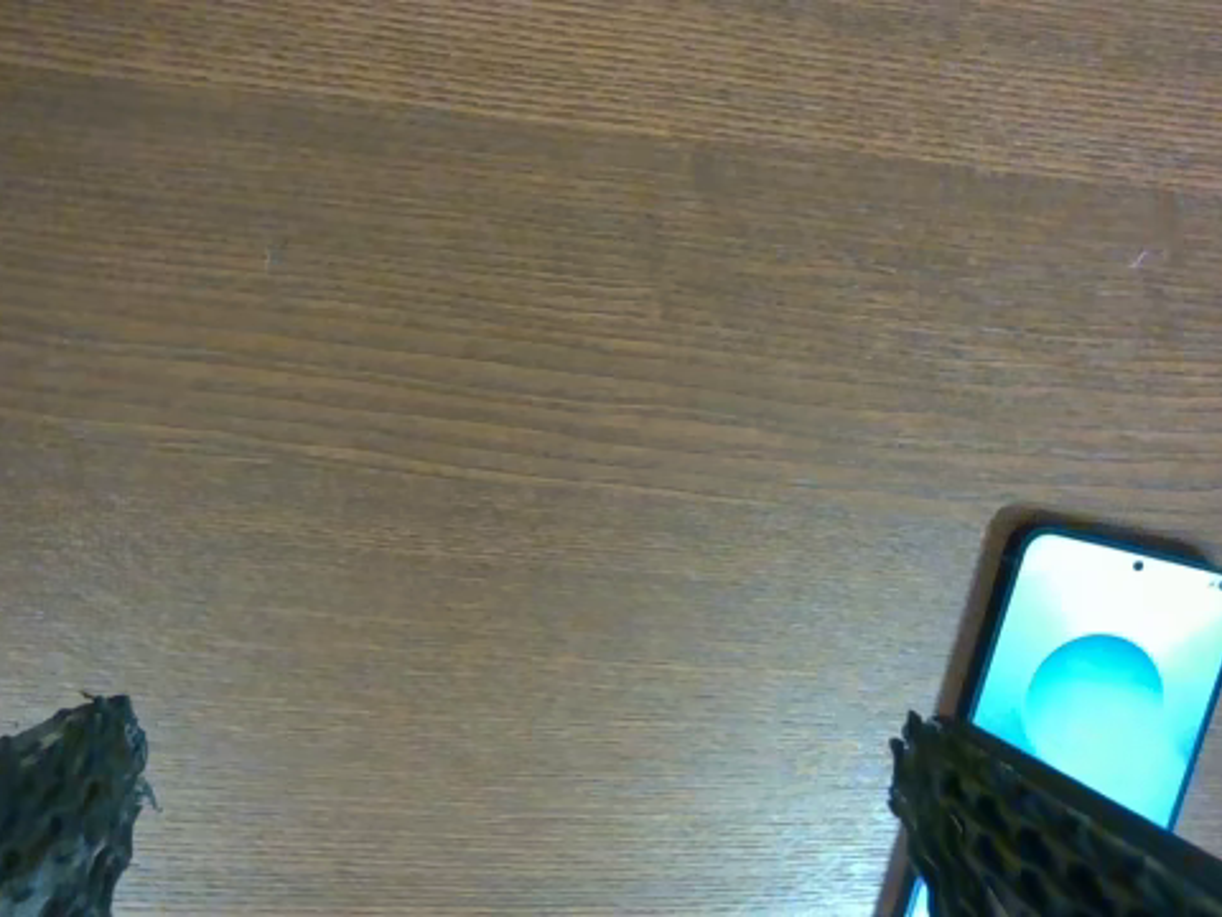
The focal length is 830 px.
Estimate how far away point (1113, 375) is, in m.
0.256
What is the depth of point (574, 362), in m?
0.247
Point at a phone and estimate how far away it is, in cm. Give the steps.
Location: (1111, 615)
Opposite edges: (985, 627), (1212, 703)
Size in the image = √((1212 - 985)² + (703 - 627)²) = 239 px
True size ≈ 7.8 cm
Distance from the camera = focal length × true size / size in the image = 830 × 7.8 / 239 = 27.1 cm
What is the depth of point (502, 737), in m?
0.258
